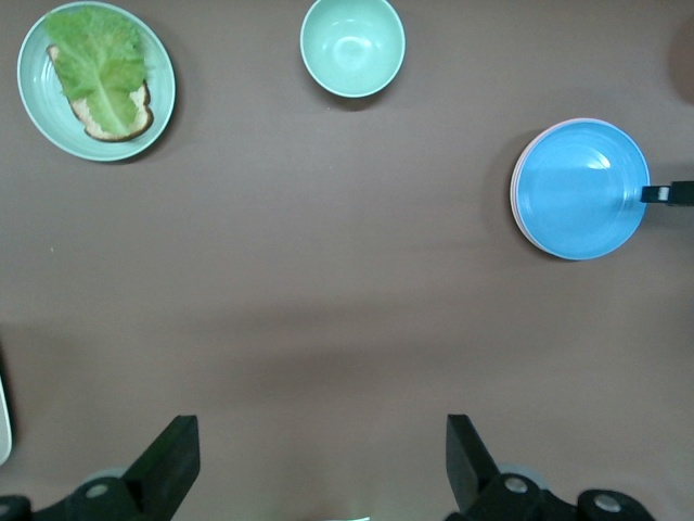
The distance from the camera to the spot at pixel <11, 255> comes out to 60.2 centimeters.
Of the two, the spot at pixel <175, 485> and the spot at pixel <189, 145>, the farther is the spot at pixel <189, 145>.
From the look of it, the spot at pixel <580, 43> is 60.4 centimeters from the camera.
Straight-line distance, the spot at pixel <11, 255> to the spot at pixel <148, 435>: 33.4 centimeters.
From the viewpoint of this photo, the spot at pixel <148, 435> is 65.2 centimeters away.
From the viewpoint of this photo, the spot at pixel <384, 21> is 55.2 centimeters away.
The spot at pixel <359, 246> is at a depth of 62.9 centimeters.
